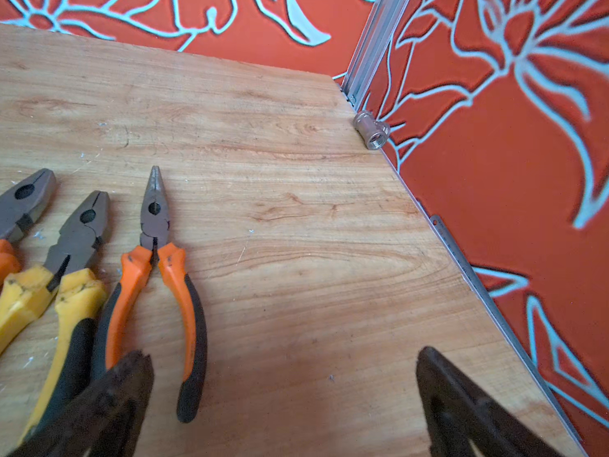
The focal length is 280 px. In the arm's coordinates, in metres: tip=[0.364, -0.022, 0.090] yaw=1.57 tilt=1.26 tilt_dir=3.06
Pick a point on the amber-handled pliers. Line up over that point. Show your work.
Amber-handled pliers: at (159, 251)
Where the gripper would land: (248, 414)
Offset right in the picture ~ -0.068 m
Offset up in the picture ~ 0.076 m
Picture right, in the arm's axes = (cos(yaw), sin(yaw)) = (cos(1.57), sin(1.57)) = (0.001, 1.000)
Picture up, in the arm's axes = (-sin(yaw), cos(yaw)) = (-1.000, 0.001)
Move = offset right * picture right + offset up * picture up = -0.068 * (0.001, 1.000) + 0.076 * (-1.000, 0.001) = (-0.076, -0.068) m
Target = tip + move = (0.364, -0.022) + (-0.076, -0.068) = (0.288, -0.090) m
Length of the move = sqrt((-0.076)**2 + (-0.068)**2) = 0.102 m
Lined up to begin with (within 0.02 m)? 0.102 >= 0.02, so no
